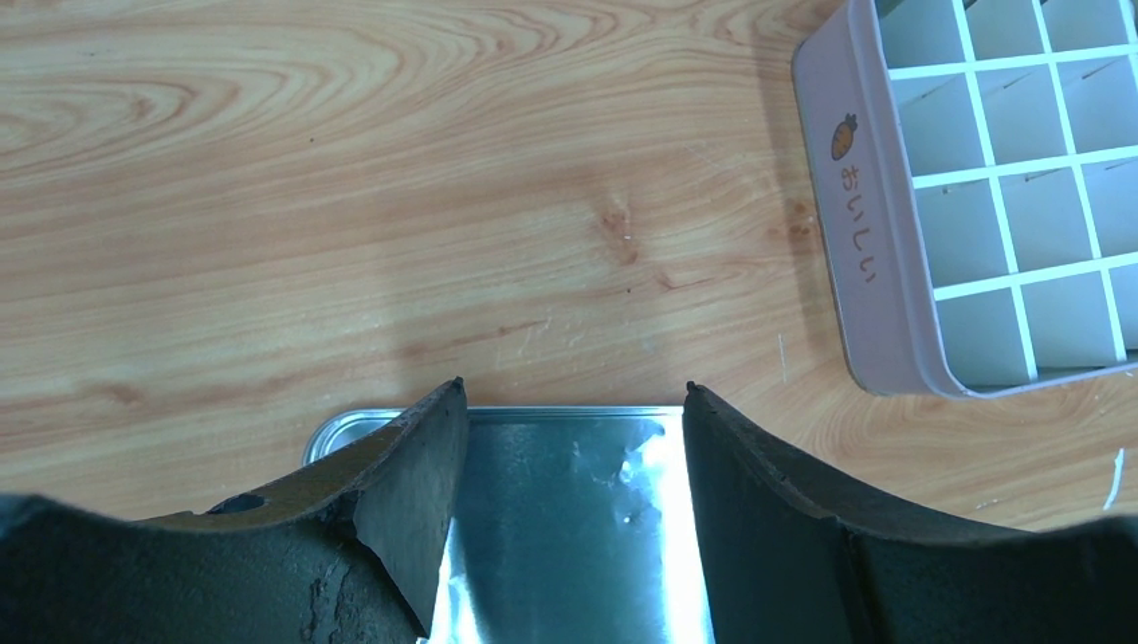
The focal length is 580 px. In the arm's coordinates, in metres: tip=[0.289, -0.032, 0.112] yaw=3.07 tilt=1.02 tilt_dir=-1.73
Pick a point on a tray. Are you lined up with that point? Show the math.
Tray: at (571, 557)
Where the gripper would land if lowered straight down: (540, 397)
Error right in the image ≈ 0.014 m
Error up in the image ≈ -0.066 m
Image right, in the arm's axes = (cos(yaw), sin(yaw)) = (cos(3.07), sin(3.07)) = (-0.997, 0.072)
Image up, in the arm's axes = (-sin(yaw), cos(yaw)) = (-0.072, -0.997)
Move = error right × image right + error up × image up = 0.014 × (-0.997, 0.072) + (-0.066) × (-0.072, -0.997) = (-0.009, 0.067) m
Goal = tip + move = (0.289, -0.032) + (-0.009, 0.067) = (0.280, 0.035) m
Length of the move = √((-0.009)² + 0.067²) = 0.068 m
Lined up (within 0.02 m)? 0.068 ≥ 0.02, so no
